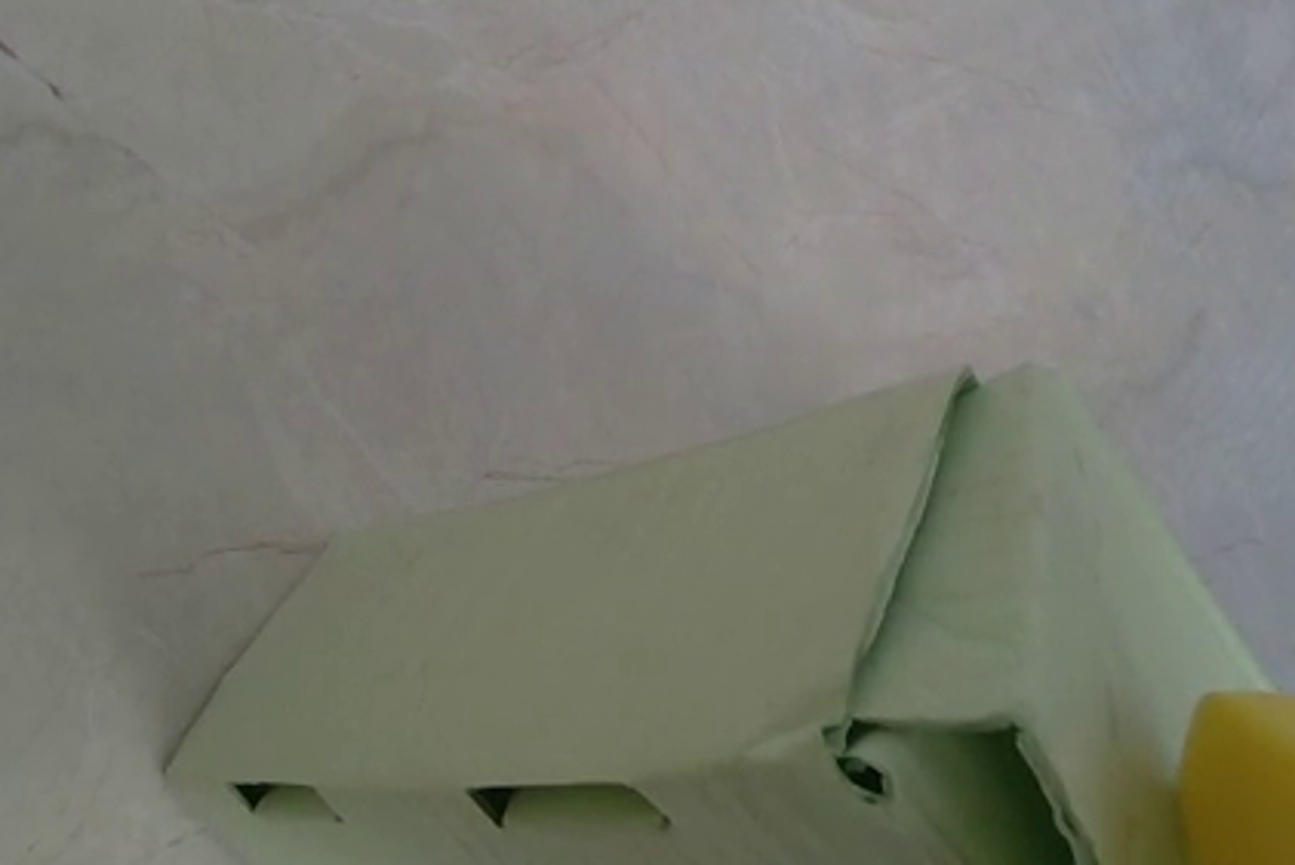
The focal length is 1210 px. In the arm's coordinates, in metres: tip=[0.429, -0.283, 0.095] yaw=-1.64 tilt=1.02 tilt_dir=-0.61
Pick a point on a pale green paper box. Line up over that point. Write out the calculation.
Pale green paper box: pixel (632, 644)
Spot straight below the gripper: (562, 766)
Offset right in the picture ~ 0.006 m
Offset up in the picture ~ 0.009 m
Picture right, in the arm's axes = (cos(yaw), sin(yaw)) = (cos(-1.64), sin(-1.64)) = (-0.069, -0.998)
Picture up, in the arm's axes = (-sin(yaw), cos(yaw)) = (0.998, -0.069)
Move = offset right * picture right + offset up * picture up = 0.006 * (-0.069, -0.998) + 0.009 * (0.998, -0.069) = (0.009, -0.007) m
Goal = tip + move = (0.429, -0.283) + (0.009, -0.007) = (0.438, -0.290) m
Distance to move = sqrt(0.009**2 + (-0.007)**2) = 0.011 m
Lined up already (within 0.02 m)? 0.011 < 0.02, so yes
